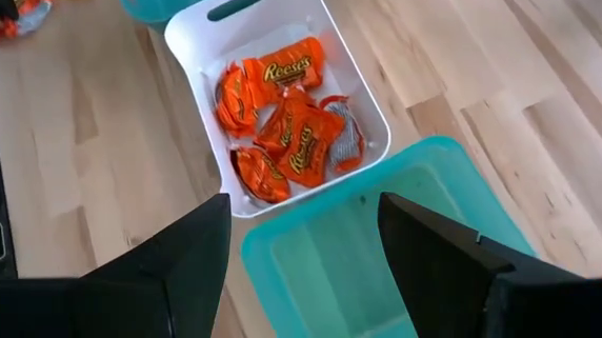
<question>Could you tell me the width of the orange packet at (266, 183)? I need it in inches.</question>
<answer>1.3 in</answer>
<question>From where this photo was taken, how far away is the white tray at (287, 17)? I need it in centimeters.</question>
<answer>35.1 cm</answer>
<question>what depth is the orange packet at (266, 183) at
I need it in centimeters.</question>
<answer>31.9 cm</answer>
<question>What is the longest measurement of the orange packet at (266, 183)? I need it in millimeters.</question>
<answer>64 mm</answer>
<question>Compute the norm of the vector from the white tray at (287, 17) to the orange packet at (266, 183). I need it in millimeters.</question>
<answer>172 mm</answer>
